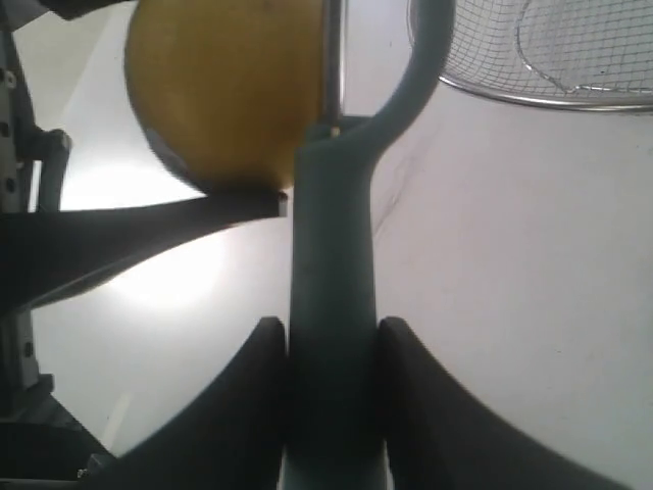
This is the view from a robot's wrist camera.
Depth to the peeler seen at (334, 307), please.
0.102 m

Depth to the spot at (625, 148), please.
0.278 m

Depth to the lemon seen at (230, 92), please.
0.115 m

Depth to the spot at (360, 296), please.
0.104 m

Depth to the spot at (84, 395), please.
0.529 m

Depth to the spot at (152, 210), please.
0.139 m

